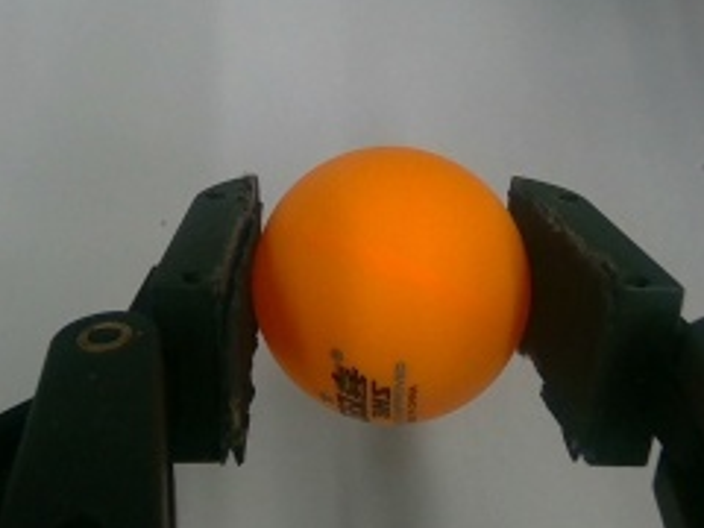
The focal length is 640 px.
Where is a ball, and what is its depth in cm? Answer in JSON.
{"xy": [388, 283], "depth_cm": 7.1}
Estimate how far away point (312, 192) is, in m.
0.08
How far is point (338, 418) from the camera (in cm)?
14.9
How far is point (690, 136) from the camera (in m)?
0.16
